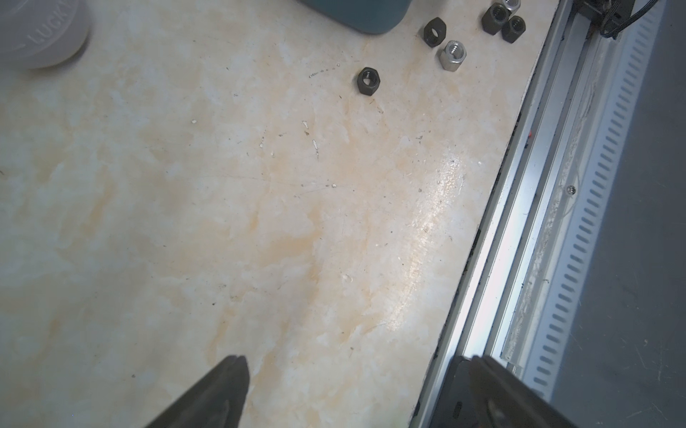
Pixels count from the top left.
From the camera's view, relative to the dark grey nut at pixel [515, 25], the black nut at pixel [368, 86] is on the left.
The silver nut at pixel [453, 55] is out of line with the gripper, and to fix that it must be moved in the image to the left.
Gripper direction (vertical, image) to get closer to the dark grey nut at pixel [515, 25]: up.
